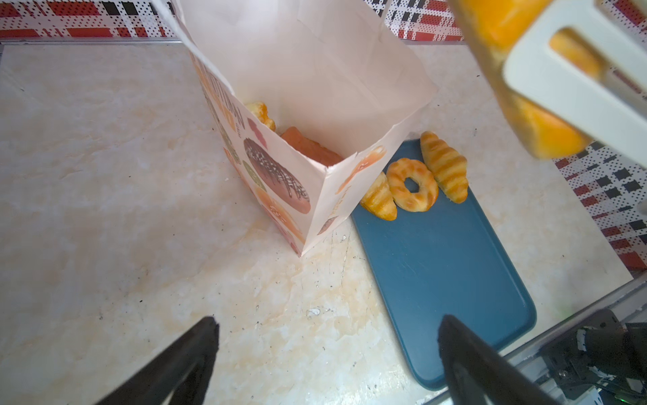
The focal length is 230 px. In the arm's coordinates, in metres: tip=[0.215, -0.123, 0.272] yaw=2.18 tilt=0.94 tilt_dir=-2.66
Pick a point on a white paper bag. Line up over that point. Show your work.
White paper bag: at (308, 56)
Going straight down, the gripper lands at: (293, 324)
Error right in the picture ≈ -0.011 m (as if seen from straight overhead; perspective puts the point's pixel right of the landing spot)
Error up in the picture ≈ 0.261 m
Picture right, in the arm's axes = (cos(yaw), sin(yaw)) = (cos(2.18), sin(2.18)) = (-0.572, 0.820)
Picture up, in the arm's axes = (-sin(yaw), cos(yaw)) = (-0.820, -0.572)
Move = error right · picture right + error up · picture up = -0.011 · (-0.572, 0.820) + 0.261 · (-0.820, -0.572) = (-0.208, -0.158) m
New position = tip + move = (0.215, -0.123) + (-0.208, -0.158) = (0.007, -0.281) m
Length of the move = √((-0.208)² + (-0.158)²) = 0.261 m
Lined up before moving (within 0.02 m)? 0.261 ≥ 0.02, so no
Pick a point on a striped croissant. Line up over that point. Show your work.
Striped croissant: at (445, 162)
Going straight down, the gripper lands at: (293, 324)
Error right in the picture ≈ 0.273 m
Error up in the picture ≈ 0.261 m
Picture right, in the arm's axes = (cos(yaw), sin(yaw)) = (cos(2.18), sin(2.18)) = (-0.572, 0.820)
Picture up, in the arm's axes = (-sin(yaw), cos(yaw)) = (-0.820, -0.572)
Move = error right · picture right + error up · picture up = 0.273 · (-0.572, 0.820) + 0.261 · (-0.820, -0.572) = (-0.370, 0.075) m
New position = tip + move = (0.215, -0.123) + (-0.370, 0.075) = (-0.155, -0.048) m
Length of the move = √((-0.370)² + 0.075²) = 0.378 m
Lined up before moving (within 0.02 m)? 0.378 ≥ 0.02, so no
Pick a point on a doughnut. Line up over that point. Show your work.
Doughnut: at (419, 201)
Going straight down, the gripper lands at: (293, 324)
Error right in the picture ≈ 0.212 m
Error up in the picture ≈ 0.185 m
Picture right, in the arm's axes = (cos(yaw), sin(yaw)) = (cos(2.18), sin(2.18)) = (-0.572, 0.820)
Picture up, in the arm's axes = (-sin(yaw), cos(yaw)) = (-0.820, -0.572)
Move = error right · picture right + error up · picture up = 0.212 · (-0.572, 0.820) + 0.185 · (-0.820, -0.572) = (-0.273, 0.068) m
New position = tip + move = (0.215, -0.123) + (-0.273, 0.068) = (-0.058, -0.055) m
Length of the move = √((-0.273)² + 0.068²) = 0.281 m
Lined up before moving (within 0.02 m)? 0.281 ≥ 0.02, so no
